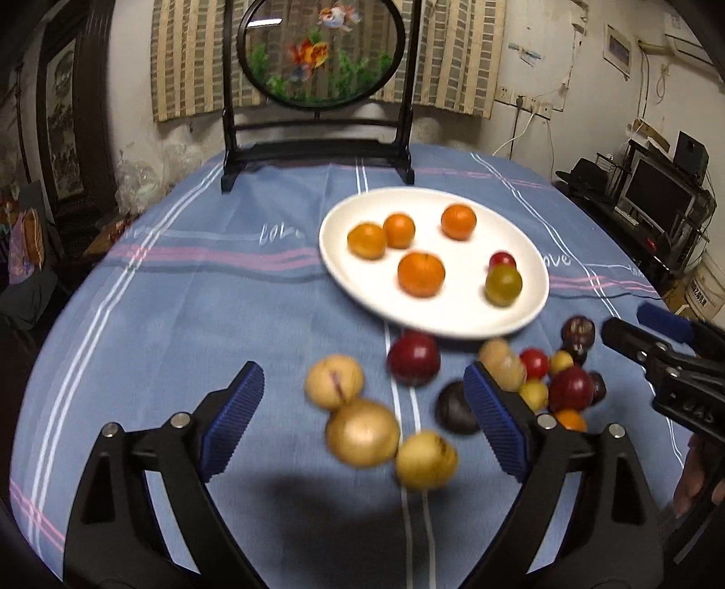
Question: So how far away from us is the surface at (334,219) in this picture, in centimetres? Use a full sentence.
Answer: Looking through the camera, the surface at (334,219) is about 30.7 cm away.

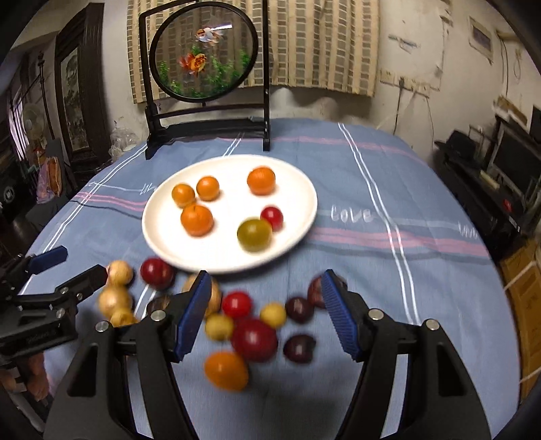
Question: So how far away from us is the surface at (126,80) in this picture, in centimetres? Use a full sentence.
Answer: Looking through the camera, the surface at (126,80) is about 94.6 cm away.

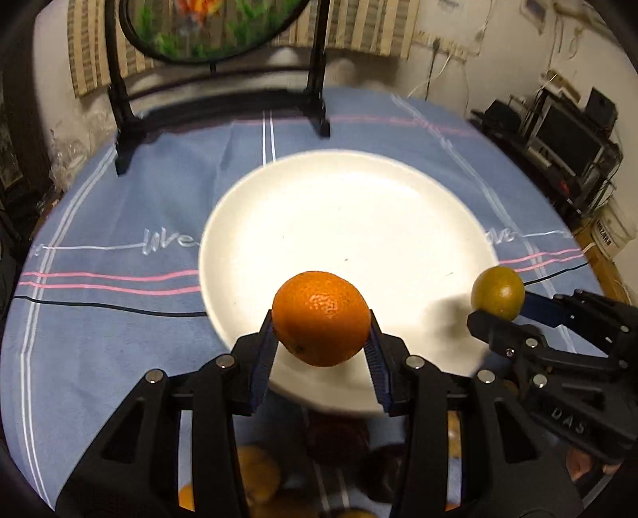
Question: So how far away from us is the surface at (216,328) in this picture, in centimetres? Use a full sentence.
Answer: Looking through the camera, the surface at (216,328) is about 13.2 cm away.

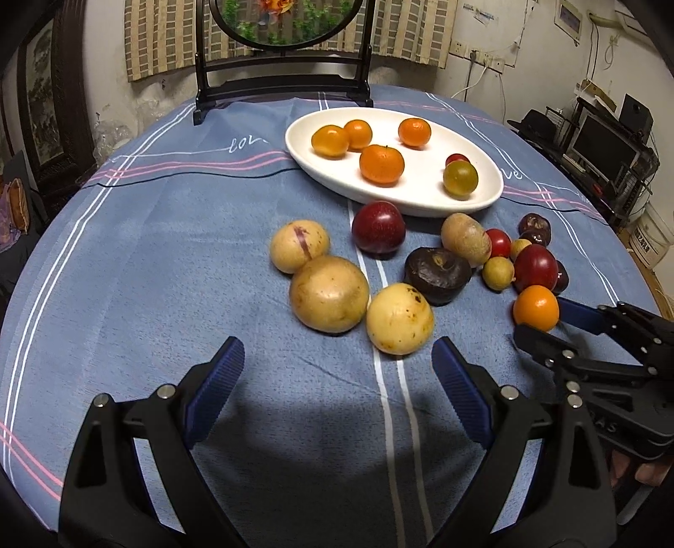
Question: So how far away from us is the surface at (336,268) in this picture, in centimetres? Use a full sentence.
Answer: Looking through the camera, the surface at (336,268) is about 14.1 cm away.

